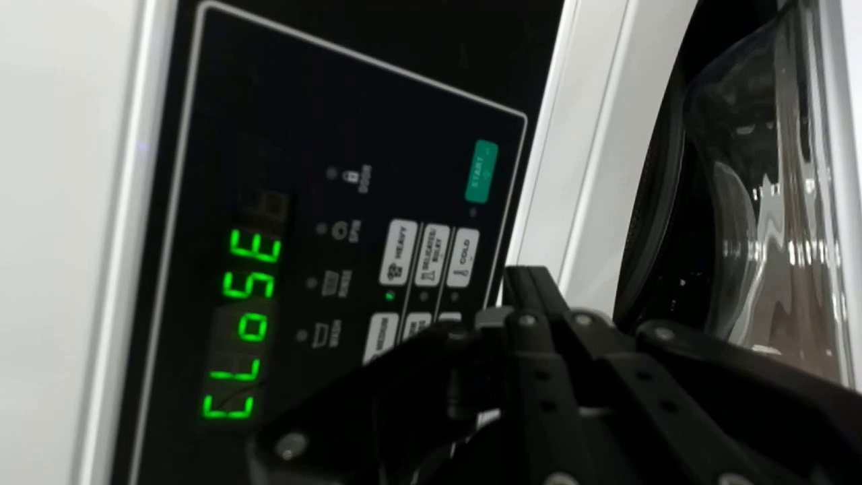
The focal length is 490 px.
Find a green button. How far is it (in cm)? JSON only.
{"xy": [486, 147], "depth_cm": 18.8}
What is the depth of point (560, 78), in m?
0.204
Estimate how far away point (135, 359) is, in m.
0.132
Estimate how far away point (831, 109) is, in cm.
24.7
